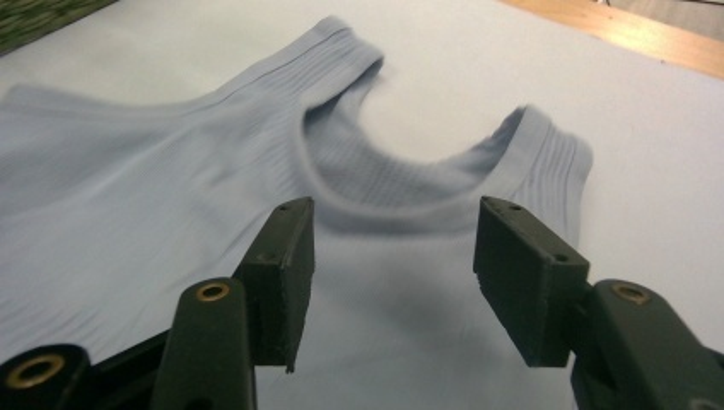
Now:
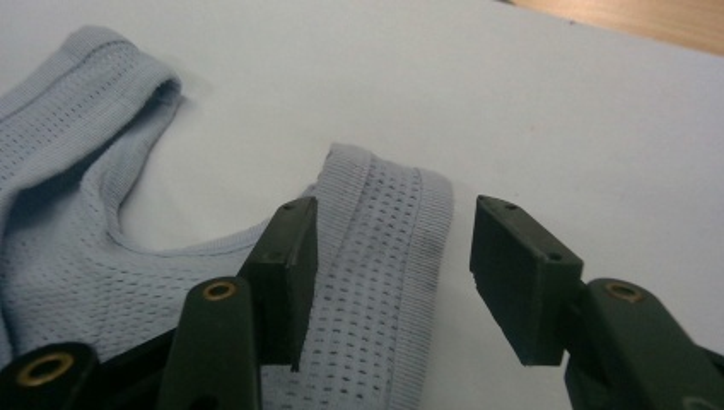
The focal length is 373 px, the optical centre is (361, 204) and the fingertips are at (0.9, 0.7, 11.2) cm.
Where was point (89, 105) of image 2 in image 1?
[334, 65]
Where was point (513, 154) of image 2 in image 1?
[619, 143]
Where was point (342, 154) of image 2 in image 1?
[531, 116]
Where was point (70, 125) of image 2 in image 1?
[322, 77]
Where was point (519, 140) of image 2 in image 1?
[623, 134]
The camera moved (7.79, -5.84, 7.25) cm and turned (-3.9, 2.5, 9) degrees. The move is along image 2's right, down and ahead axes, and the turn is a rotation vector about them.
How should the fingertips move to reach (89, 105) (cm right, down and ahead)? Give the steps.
Same point in image 1: (334, 65)
Lens distortion: small
With the camera's turn undone = (334, 65) rotated by (3.9, -2.5, -9) degrees = (292, 42)
Disparity in x = 292 - 89 = 203 px
Pixels from centre = 292 - 361 = -69 px
Depth = (focal length × move right - pixels from centre × move ahead) / disparity = (373 × 7.79 - (-69) × 7.25) / 203 = (2905.67 - (-500.25)) / 203 = 3405.92 / 203 = 16.8 cm
Right of the camera ≈ -12.4 cm
Down from the camera ≈ -4.5 cm
Offset = (right, down, depth) - fingertips = (-12.4, -4.5, 16.8) - (0.9, 0.7, 11.2) = (-13.3, -5.2, 5.6) cm
Would the fingertips close on that exact spot? no
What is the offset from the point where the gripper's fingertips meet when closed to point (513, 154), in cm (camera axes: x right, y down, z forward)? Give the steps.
Same point in image 1: (619, 143)
Lens distortion: small
With the camera's turn undone = (619, 143) rotated by (3.9, -2.5, -9) degrees = (585, 81)
Disparity in y = 81 - 154 = -73 px
Pixels from centre = 81 - 204 = -123 px
Depth = (focal length × move down - pixels from centre × move ahead) / disparity = (373 × (-5.84) - (-123) × 7.25) / (-73) = (-2178.32 - (-891.75)) / (-73) = -1286.57 / (-73) = 17.6 cm
Right of the camera = (x - centre x) × depth / focal length = (513 - 361) × 17.6 / 373 = 7.2 cm
Down from the camera = (y - centre y) × depth / focal length = (154 - 204) × 17.6 / 373 = -2.4 cm
Offset = (right, down, depth) - fingertips = (7.2, -2.4, 17.6) - (0.9, 0.7, 11.2) = (6.3, -3.1, 6.4) cm
Would the fingertips close on that exact spot? no
